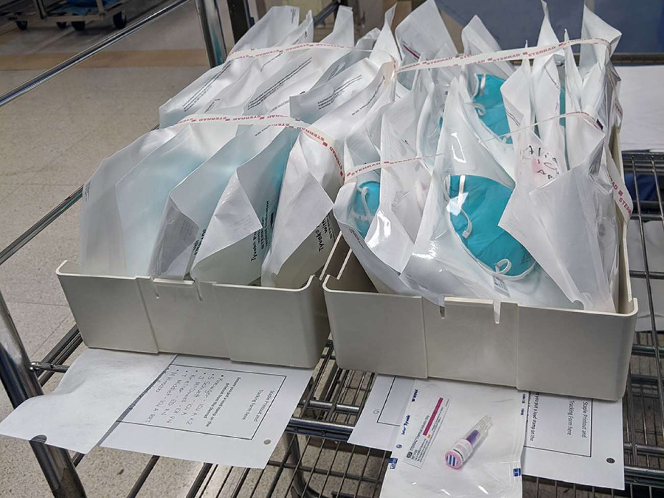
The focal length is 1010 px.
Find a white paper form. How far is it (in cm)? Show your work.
Position in the image: (548, 439)
Opposite edges: (362, 411), (621, 449)
Apparent span = sqrt((621 - 362)^2 + (449 - 411)^2) = 262 px
Actual span ≈ 22.1 cm
Distance = focal length * actual span / apparent span = 1010 * 22.1 / 262 = 85.2 cm
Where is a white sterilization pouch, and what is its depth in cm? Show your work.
Position in the image: (471, 228)
Opposite edges: (451, 84), (495, 301)
Apparent span = sqrt((495 - 451)^2 + (301 - 84)^2) = 221 px
Actual span ≈ 19.7 cm
Distance = focal length * actual span / apparent span = 1010 * 19.7 / 221 = 90.0 cm
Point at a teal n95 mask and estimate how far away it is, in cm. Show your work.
Position in the image: (484, 226)
Opposite edges: (456, 174), (516, 277)
Apparent span = sqrt((516 - 456)^2 + (277 - 174)^2) = 119 px
Actual span ≈ 10.7 cm
Distance = focal length * actual span / apparent span = 1010 * 10.7 / 119 = 90.8 cm
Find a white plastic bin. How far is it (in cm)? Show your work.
Position in the image: (482, 336)
Opposite edges: (331, 323), (629, 350)
Apparent span = sqrt((629 - 331)^2 + (350 - 323)^2) = 299 px
Actual span ≈ 25.9 cm
Distance = focal length * actual span / apparent span = 1010 * 25.9 / 299 = 87.5 cm
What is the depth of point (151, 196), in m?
0.977
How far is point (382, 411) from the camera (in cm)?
90.0
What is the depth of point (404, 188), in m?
0.935
